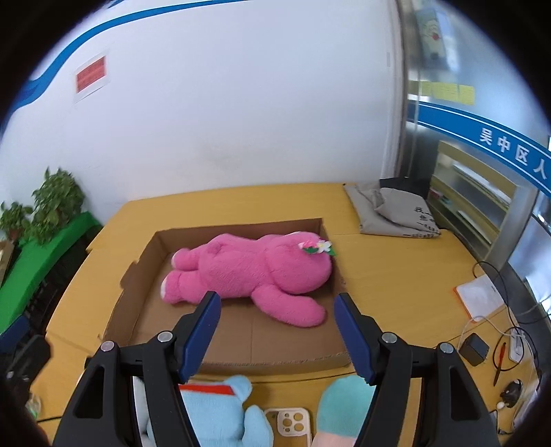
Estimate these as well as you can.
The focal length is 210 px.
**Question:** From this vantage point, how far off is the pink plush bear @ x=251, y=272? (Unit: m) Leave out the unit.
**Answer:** 0.38

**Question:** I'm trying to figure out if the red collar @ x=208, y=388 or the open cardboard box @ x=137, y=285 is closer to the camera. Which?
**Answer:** red collar

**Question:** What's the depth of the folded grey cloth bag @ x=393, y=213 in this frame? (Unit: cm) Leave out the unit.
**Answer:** 61

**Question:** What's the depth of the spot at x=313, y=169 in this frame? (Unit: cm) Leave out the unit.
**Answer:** 90

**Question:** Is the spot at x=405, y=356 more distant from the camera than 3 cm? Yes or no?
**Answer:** Yes

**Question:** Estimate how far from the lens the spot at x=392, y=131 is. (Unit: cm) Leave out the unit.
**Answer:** 79

